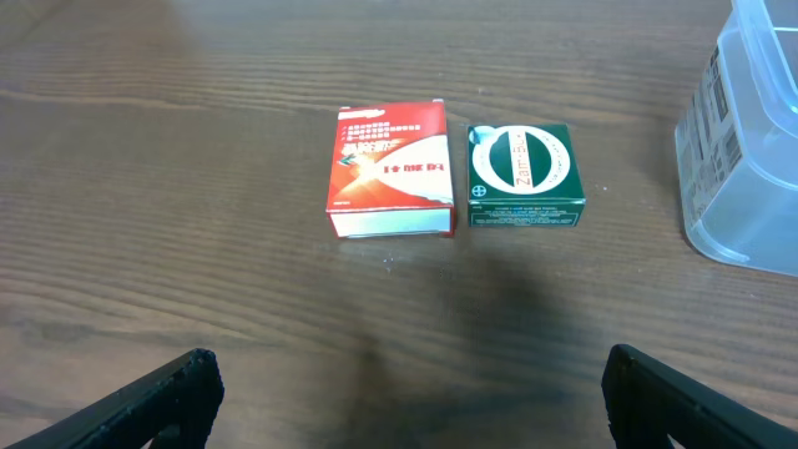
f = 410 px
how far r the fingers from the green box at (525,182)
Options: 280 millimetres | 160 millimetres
160 millimetres
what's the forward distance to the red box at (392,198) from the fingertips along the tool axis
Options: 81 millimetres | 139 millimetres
139 millimetres
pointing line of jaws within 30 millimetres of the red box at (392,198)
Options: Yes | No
Yes
